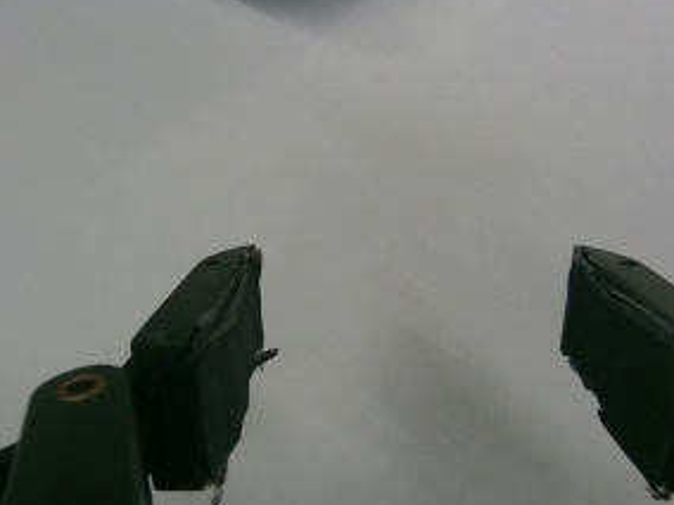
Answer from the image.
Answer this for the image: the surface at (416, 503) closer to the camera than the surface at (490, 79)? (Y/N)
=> Y
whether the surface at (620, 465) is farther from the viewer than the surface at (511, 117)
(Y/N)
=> N
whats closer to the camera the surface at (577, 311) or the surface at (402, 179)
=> the surface at (577, 311)
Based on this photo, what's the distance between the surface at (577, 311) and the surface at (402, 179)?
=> 9.1 centimetres
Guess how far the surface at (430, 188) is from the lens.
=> 16.9 centimetres
